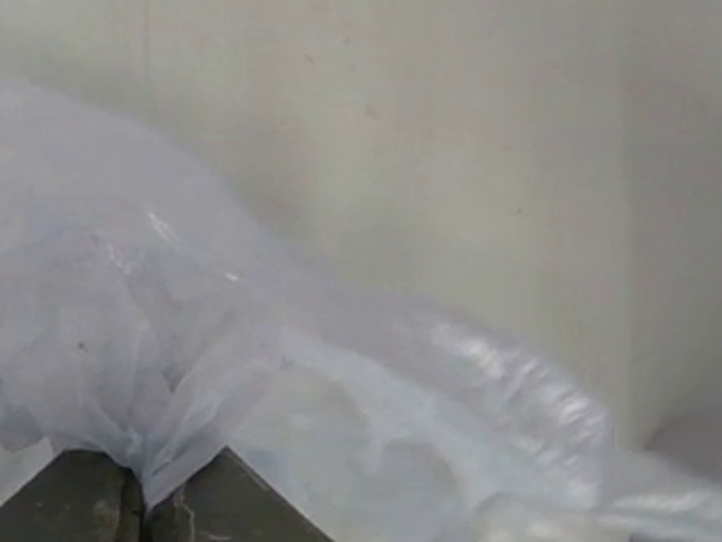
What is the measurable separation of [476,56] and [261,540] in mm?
708

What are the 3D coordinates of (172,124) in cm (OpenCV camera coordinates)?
(-11.5, -8.9, 58.6)

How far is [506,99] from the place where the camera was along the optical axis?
0.768m

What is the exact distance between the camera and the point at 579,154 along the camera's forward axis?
2.623ft

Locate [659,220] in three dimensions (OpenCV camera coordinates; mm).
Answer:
(228, -40, 834)

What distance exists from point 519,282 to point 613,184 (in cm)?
14.2

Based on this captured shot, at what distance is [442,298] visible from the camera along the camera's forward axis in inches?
26.69

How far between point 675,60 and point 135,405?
863mm

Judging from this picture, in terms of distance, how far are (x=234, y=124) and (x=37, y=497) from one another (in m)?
0.539

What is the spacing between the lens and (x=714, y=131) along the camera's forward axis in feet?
2.989

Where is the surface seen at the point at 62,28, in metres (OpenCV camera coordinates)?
(-0.176, -0.144, 0.558)

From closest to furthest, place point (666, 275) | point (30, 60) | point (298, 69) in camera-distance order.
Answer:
point (30, 60) → point (298, 69) → point (666, 275)

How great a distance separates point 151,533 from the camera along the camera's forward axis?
0.283 feet

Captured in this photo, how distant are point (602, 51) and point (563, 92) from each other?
7.1cm

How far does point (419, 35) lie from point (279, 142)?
0.531 ft

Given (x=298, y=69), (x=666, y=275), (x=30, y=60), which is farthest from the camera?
(x=666, y=275)

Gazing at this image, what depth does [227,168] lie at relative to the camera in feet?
1.975

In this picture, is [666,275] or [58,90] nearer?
[58,90]

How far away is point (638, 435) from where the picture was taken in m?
0.755

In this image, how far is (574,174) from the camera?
0.790 m

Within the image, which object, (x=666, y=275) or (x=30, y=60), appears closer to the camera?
(x=30, y=60)

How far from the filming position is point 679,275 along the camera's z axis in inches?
32.69

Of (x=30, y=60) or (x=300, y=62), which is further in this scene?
(x=300, y=62)
